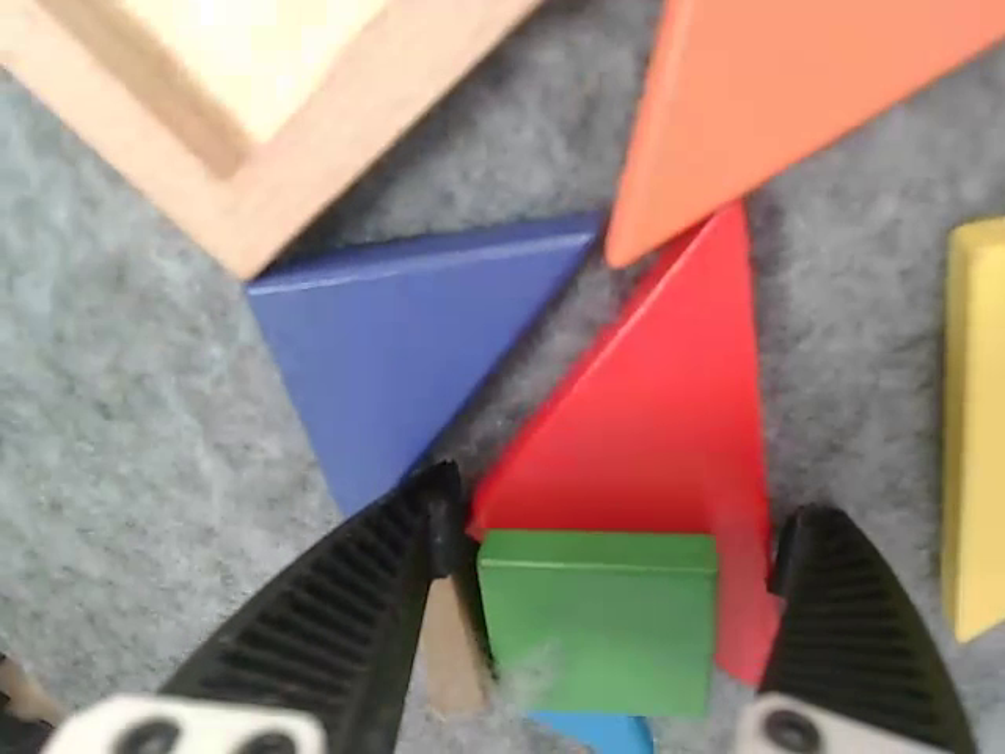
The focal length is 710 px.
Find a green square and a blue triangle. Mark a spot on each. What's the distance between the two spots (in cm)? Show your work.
Green square: at (595, 621), depth ≈ 11.6 cm
Blue triangle: at (402, 338), depth ≈ 10.2 cm
Gap in the image plane ≈ 5.4 cm
Depth gap = 11.6 − 10.2 = 1.4 cm
Total distance = √(gap in the image plane² + depth gap²) = √(5.4² + 1.4²) = 5.6 cm
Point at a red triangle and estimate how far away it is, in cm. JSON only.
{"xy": [660, 409], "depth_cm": 10.2}
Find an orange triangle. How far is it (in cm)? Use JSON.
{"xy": [787, 77], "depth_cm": 7.5}
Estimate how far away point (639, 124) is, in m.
0.082
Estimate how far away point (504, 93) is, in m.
0.092
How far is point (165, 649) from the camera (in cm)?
16.2
